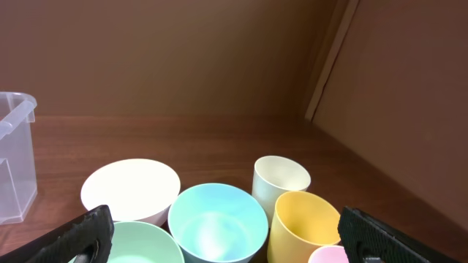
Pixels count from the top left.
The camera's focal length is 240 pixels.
Would a gripper starting at the left edge of the image have more or less risk of hitting the container @ (18, 185) than one at the right edge?
Answer:
More
Would a gripper entering from the right border of the photo reach the container @ (18, 185) sooner than one entering from the left border?
Answer:
No
